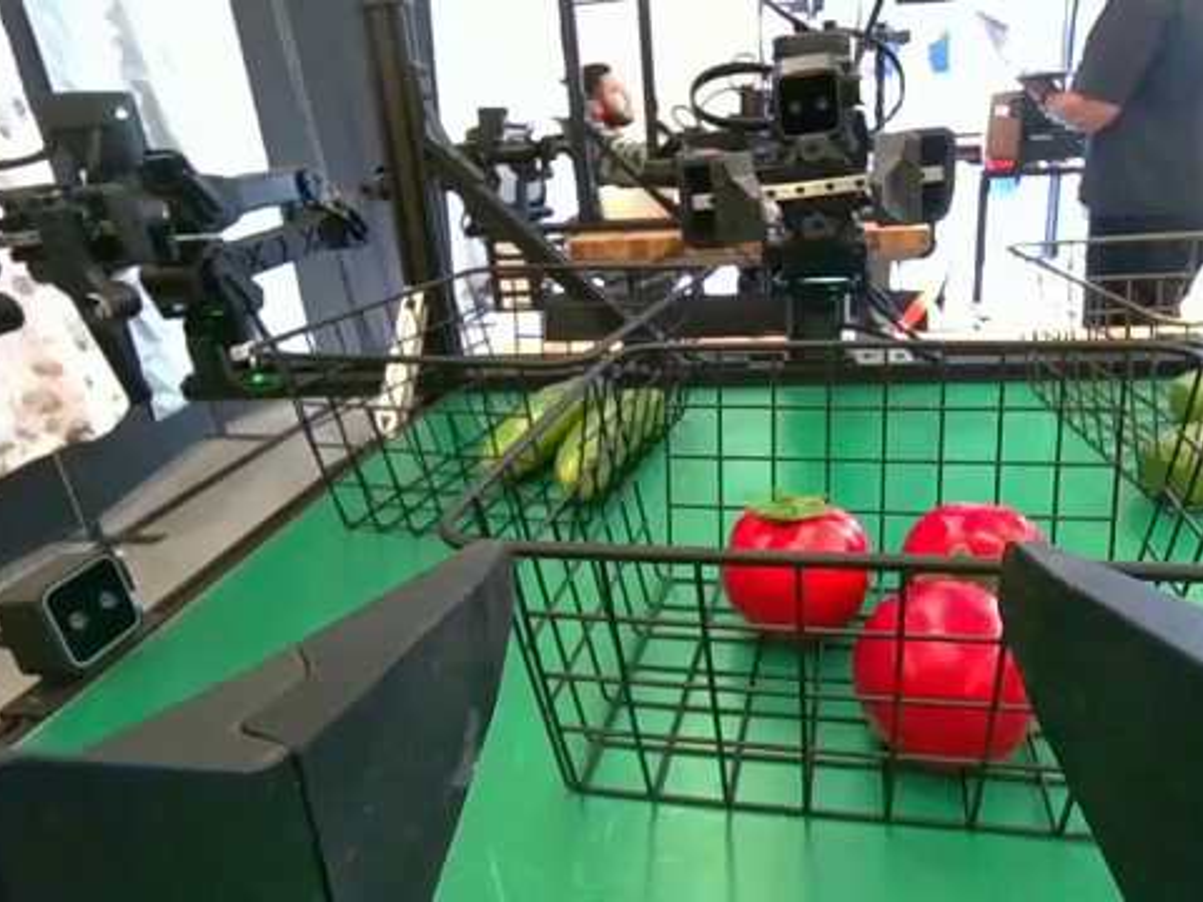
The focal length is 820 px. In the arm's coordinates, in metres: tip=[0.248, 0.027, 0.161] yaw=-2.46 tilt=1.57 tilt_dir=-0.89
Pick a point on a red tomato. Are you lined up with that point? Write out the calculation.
Red tomato: pixel (951, 610)
Where the gripper would land if lowered vertically: below the image
Offset right in the image: about 0.073 m
Offset up in the image: about 0.163 m
Image right, in the arm's axes = (cos(yaw), sin(yaw)) = (cos(-2.46), sin(-2.46)) = (-0.777, -0.630)
Image up, in the arm's axes = (-sin(yaw), cos(yaw)) = (0.630, -0.777)
Move = offset right * image right + offset up * image up = 0.073 * (-0.777, -0.630) + 0.163 * (0.630, -0.777) = (0.046, -0.173) m
Target = tip + move = (0.248, 0.027) + (0.046, -0.173) = (0.294, -0.146) m
Distance to move = sqrt(0.046^2 + (-0.173)^2) = 0.179 m
Lined up (within 0.02 m)? 0.179 >= 0.02, so no
